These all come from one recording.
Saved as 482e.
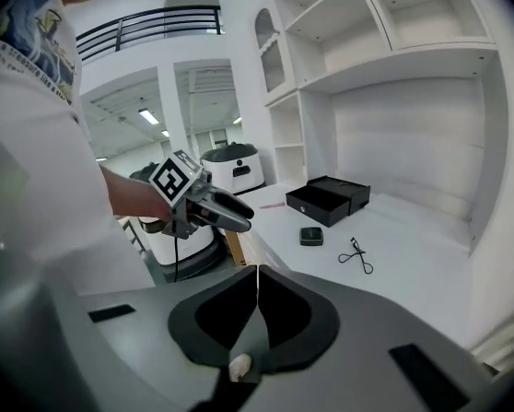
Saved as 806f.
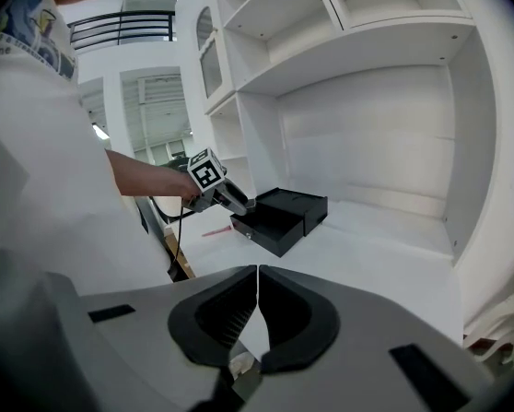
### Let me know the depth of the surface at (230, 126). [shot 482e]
roughly 156.1 inches

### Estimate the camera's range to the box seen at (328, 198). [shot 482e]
roughly 20.6 inches

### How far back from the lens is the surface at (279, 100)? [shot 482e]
roughly 24.4 inches

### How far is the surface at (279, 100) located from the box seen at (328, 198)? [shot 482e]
roughly 21.9 inches

